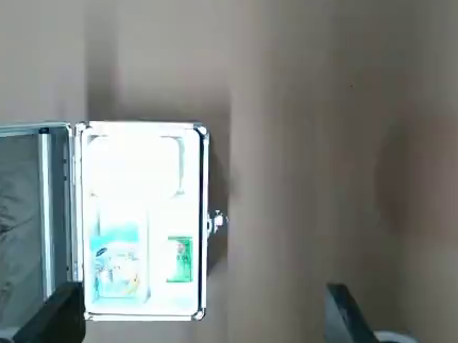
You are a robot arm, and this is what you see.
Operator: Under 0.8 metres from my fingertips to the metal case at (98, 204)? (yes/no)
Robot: Yes.
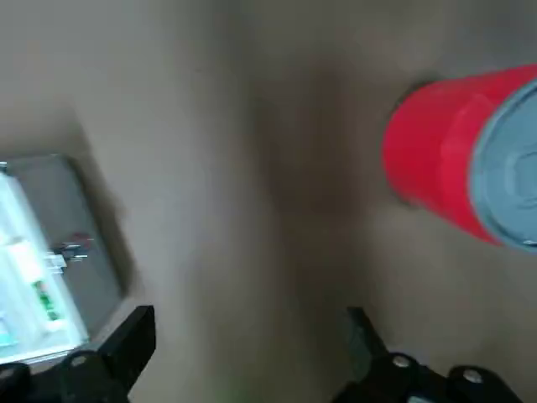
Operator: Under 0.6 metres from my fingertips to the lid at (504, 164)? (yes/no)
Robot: Yes.
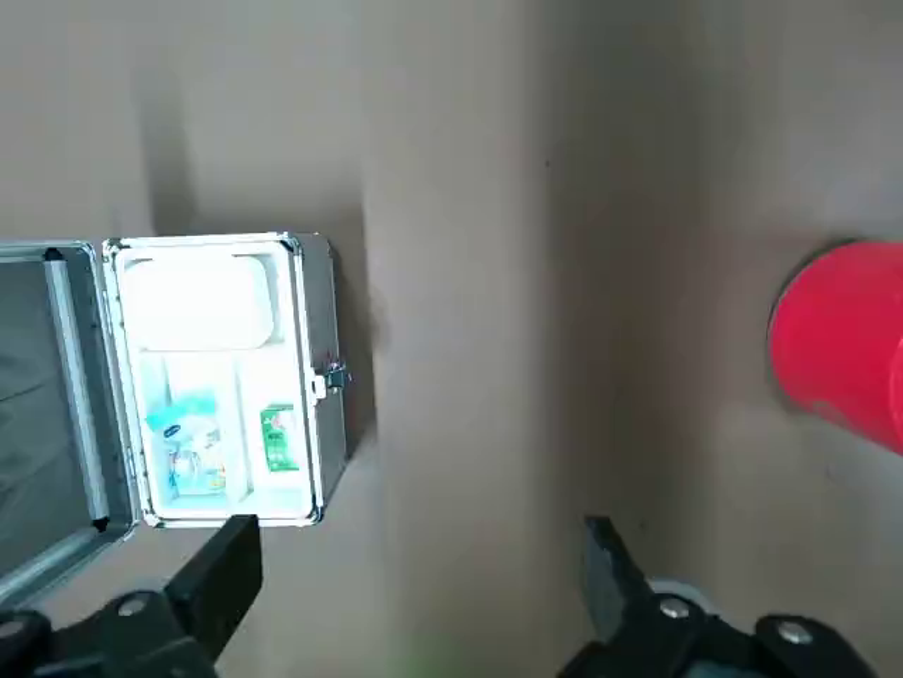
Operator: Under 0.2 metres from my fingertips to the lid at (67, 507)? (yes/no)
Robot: No.
